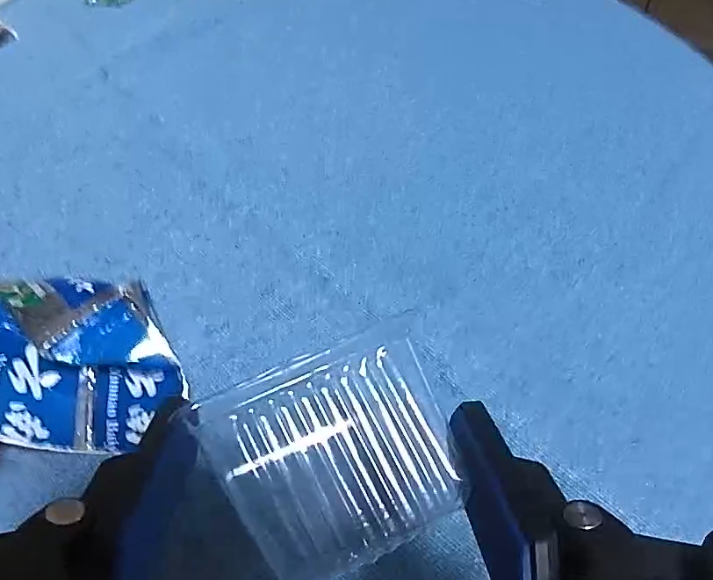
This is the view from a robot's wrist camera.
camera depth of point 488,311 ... 21.5 cm.
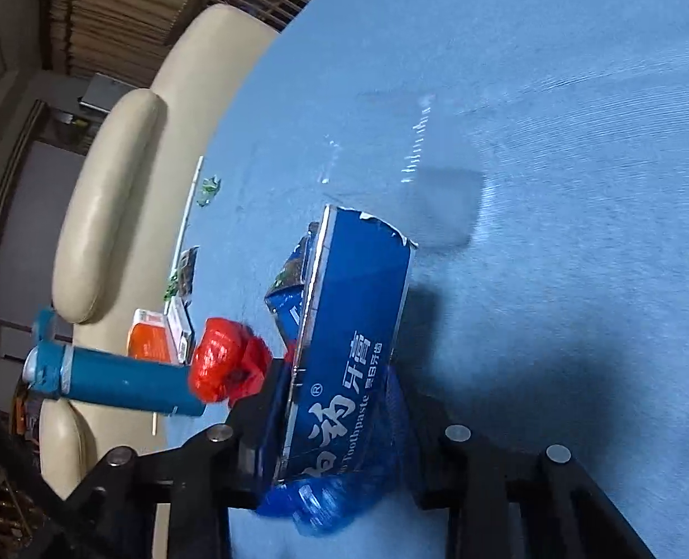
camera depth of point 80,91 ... 301.3 cm.
